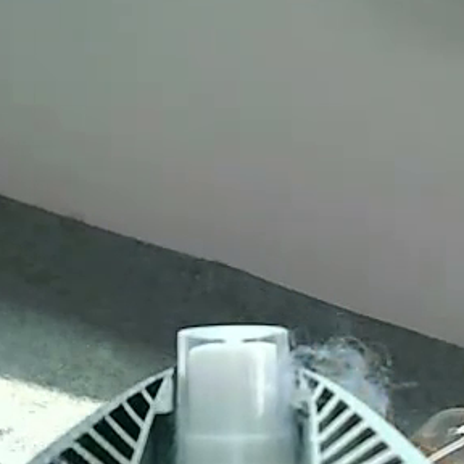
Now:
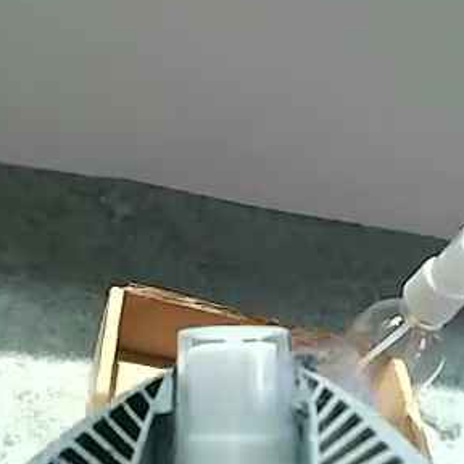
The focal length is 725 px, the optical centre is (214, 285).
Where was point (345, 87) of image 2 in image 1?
[430, 209]
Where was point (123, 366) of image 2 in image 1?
hidden
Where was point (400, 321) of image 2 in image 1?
out of view
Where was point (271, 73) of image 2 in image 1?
[365, 187]
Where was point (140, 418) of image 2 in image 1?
on the gripper
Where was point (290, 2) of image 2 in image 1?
[393, 130]
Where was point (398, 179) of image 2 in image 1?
out of view
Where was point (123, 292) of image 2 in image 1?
hidden
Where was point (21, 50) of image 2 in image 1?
[151, 140]
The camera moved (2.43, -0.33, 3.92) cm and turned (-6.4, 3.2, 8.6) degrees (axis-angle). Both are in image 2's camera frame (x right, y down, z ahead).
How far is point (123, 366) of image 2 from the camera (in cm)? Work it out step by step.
Match in image 1: hidden, so can't triangulate
Depth by eye ≈ 36.0 cm
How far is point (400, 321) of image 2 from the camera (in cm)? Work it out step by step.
Match in image 1: out of view, so can't triangulate
Depth by eye ≈ 30.4 cm
